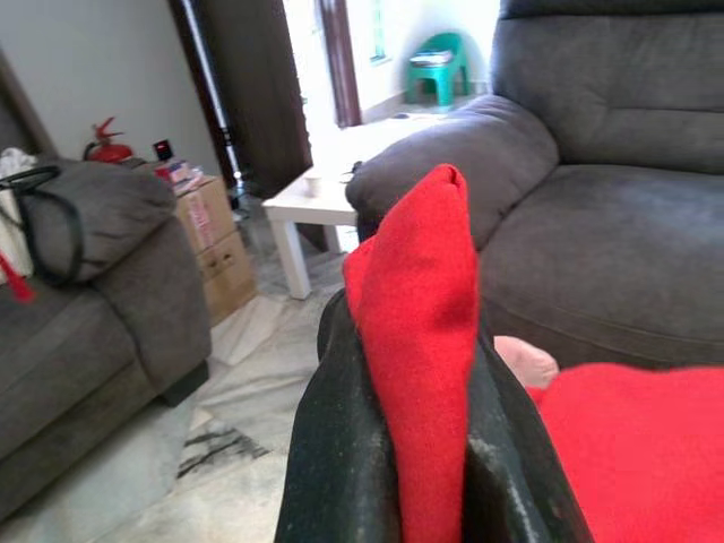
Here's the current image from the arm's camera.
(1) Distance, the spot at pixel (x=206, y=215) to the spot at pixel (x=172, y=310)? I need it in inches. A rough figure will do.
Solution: 13 in
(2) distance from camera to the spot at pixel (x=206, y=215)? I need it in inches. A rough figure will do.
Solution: 49 in
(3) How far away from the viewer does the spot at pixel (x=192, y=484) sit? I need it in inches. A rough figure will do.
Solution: 36 in
